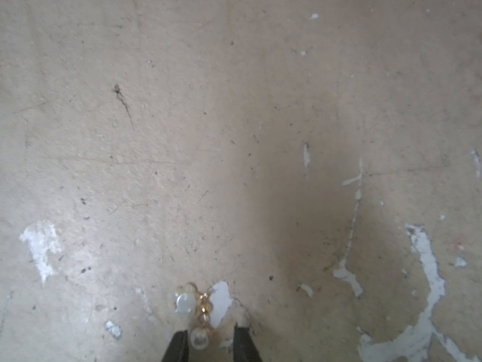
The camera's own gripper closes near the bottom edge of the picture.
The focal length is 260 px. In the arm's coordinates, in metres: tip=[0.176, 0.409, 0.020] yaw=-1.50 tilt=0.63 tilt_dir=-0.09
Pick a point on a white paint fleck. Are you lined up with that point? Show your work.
White paint fleck: at (221, 300)
Where the gripper would land, going straight down: (208, 336)
Gap right in the image ≈ 0.005 m
Gap up in the image ≈ 0.014 m
Image right, in the arm's axes = (cos(yaw), sin(yaw)) = (cos(-1.50), sin(-1.50)) = (0.071, -0.997)
Image up, in the arm's axes = (-sin(yaw), cos(yaw)) = (0.997, 0.071)
Move = gap right · image right + gap up · image up = 0.005 · (0.071, -0.997) + 0.014 · (0.997, 0.071) = (0.014, -0.004) m
Goal = tip + move = (0.176, 0.409) + (0.014, -0.004) = (0.190, 0.405) m
Length of the move = √(0.014² + (-0.004)²) = 0.015 m
Lined up (within 0.02 m)? 0.015 < 0.02, so yes
